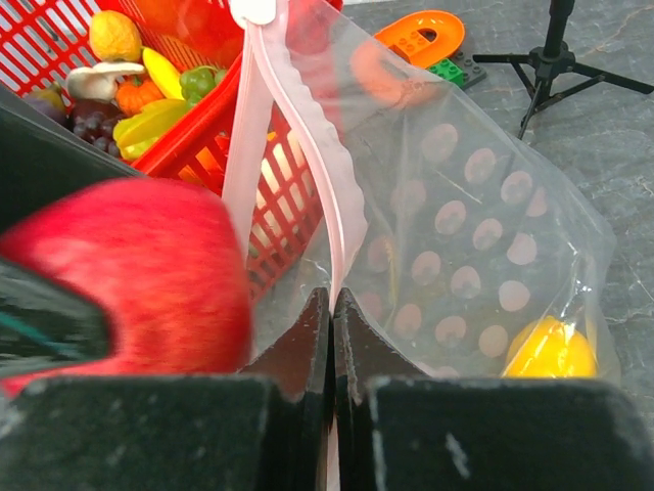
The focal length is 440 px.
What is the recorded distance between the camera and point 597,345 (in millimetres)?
347

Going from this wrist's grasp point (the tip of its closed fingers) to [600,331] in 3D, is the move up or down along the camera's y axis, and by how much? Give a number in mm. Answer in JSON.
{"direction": "down", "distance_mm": 53}

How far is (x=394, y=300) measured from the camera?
403 mm

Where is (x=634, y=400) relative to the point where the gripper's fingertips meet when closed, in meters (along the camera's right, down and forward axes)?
(0.231, 0.100, 0.177)

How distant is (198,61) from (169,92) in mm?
62

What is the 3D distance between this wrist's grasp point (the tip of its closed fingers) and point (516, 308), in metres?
0.288

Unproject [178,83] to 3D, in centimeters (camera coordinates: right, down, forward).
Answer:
(-18.2, -19.8, 54.4)

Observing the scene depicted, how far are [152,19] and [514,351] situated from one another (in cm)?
51.9

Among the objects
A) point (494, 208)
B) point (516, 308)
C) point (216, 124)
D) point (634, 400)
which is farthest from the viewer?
point (494, 208)

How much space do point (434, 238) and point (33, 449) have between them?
415 mm

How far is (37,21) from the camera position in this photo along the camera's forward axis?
51.9 cm

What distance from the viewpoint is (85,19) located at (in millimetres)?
552

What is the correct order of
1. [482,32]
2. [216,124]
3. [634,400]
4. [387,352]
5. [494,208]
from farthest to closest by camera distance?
1. [482,32]
2. [494,208]
3. [634,400]
4. [216,124]
5. [387,352]

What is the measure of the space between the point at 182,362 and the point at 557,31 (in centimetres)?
42.0

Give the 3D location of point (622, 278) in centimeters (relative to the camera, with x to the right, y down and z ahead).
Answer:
(25.3, 2.8, 36.8)

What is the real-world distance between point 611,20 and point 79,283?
616 mm

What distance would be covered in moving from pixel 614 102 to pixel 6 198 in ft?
1.717

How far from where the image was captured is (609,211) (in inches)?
15.68

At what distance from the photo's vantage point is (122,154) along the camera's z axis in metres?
0.449

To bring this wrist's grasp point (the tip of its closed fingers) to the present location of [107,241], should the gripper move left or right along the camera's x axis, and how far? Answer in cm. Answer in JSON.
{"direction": "left", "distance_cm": 5.4}

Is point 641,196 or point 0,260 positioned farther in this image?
point 641,196

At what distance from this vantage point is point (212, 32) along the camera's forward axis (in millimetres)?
433

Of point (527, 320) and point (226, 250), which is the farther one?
point (527, 320)

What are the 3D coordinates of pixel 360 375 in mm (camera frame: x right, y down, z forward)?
(6, 23, 76)

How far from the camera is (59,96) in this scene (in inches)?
21.03

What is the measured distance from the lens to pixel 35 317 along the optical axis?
0.313 ft
